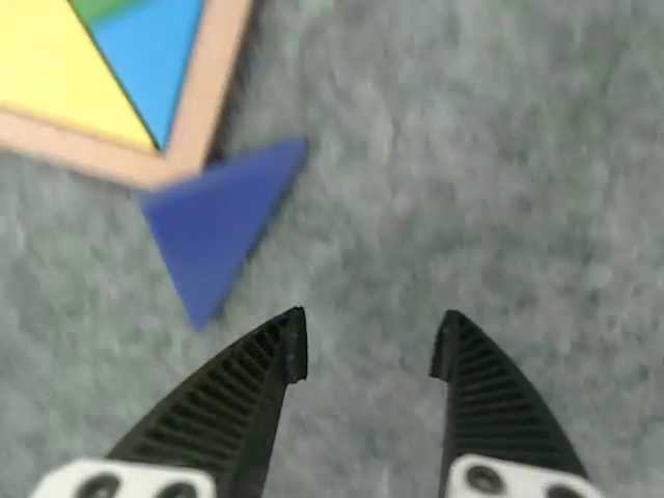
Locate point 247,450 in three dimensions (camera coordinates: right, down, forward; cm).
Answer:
(-1.7, 3.6, 8.4)

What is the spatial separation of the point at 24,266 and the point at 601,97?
18.4cm

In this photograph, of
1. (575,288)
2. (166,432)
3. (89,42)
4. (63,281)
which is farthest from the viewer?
(575,288)

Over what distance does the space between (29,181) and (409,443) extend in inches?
5.90

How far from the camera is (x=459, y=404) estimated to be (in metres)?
0.094

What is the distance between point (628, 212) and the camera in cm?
16.1

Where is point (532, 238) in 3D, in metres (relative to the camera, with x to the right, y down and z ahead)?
(0.064, -0.004, 0.158)

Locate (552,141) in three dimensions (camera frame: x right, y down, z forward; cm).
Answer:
(6.7, -3.5, 15.1)

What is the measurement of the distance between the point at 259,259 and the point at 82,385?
69 millimetres

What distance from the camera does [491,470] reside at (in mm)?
74

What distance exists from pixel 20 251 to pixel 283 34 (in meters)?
0.099

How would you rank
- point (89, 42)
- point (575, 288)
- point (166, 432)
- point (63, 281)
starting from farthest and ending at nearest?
point (575, 288) > point (63, 281) > point (89, 42) > point (166, 432)

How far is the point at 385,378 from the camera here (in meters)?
0.164

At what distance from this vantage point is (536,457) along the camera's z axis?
0.081m

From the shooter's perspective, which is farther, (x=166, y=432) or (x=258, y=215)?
(x=258, y=215)

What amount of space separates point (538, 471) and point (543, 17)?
0.127 meters

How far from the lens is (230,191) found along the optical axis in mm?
134

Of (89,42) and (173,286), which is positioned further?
(173,286)

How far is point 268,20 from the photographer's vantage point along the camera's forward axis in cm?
13.0

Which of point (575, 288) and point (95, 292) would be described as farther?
point (575, 288)

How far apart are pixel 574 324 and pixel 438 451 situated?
6.8 centimetres

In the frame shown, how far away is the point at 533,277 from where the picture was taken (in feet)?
0.532

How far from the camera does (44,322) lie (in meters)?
0.143
